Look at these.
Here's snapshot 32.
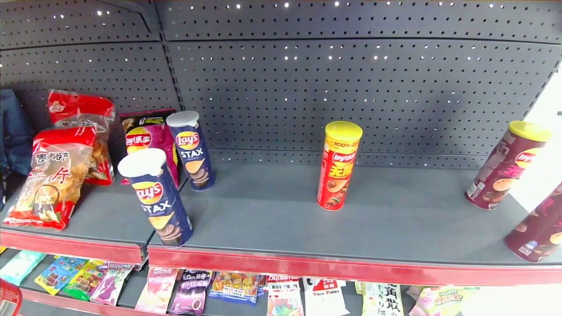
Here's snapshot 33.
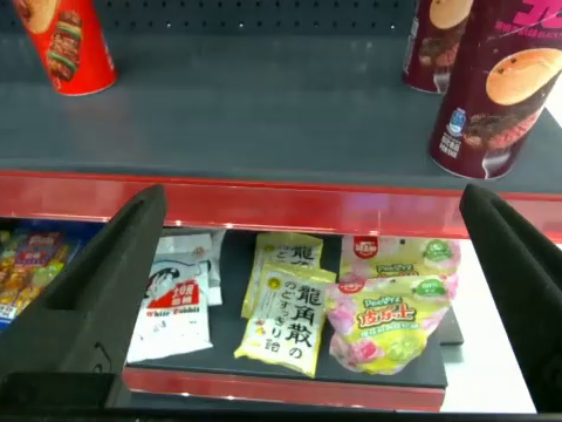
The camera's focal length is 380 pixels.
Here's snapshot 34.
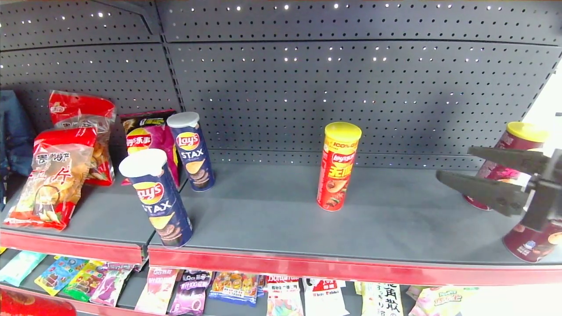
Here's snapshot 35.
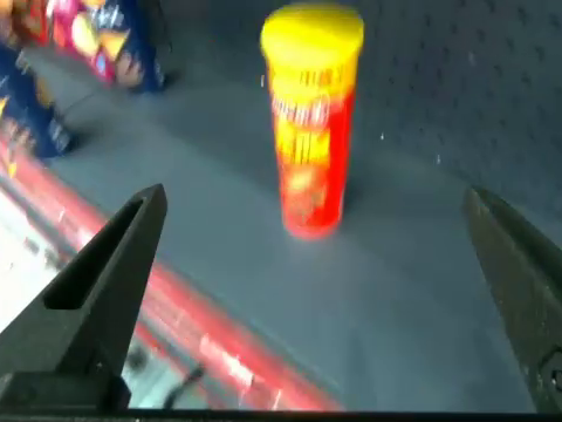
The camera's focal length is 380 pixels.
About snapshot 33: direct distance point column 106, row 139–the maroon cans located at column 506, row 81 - 31 centimetres
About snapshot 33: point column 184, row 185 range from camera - 29 centimetres
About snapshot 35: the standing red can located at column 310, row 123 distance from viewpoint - 27 centimetres
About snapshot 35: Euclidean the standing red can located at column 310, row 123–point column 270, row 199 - 17 centimetres
